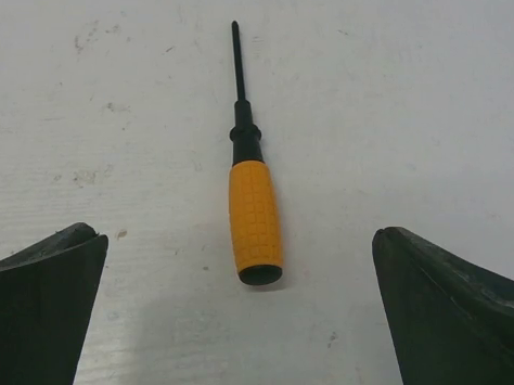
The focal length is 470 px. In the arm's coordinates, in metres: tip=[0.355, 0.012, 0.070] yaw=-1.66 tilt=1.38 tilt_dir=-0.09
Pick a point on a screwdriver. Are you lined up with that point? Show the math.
Screwdriver: pixel (255, 241)
Spot straight below the gripper: (232, 293)
Gap right in the image ≈ 0.009 m
Gap up in the image ≈ 0.017 m
Image right, in the arm's axes = (cos(yaw), sin(yaw)) = (cos(-1.66), sin(-1.66)) = (-0.089, -0.996)
Image up, in the arm's axes = (-sin(yaw), cos(yaw)) = (0.996, -0.089)
Move = gap right × image right + gap up × image up = 0.009 × (-0.089, -0.996) + 0.017 × (0.996, -0.089) = (0.016, -0.010) m
New position = tip + move = (0.355, 0.012) + (0.016, -0.010) = (0.371, 0.002) m
Length of the move = √(0.016² + (-0.010)²) = 0.019 m
Lined up (within 0.02 m)? 0.019 < 0.02, so yes
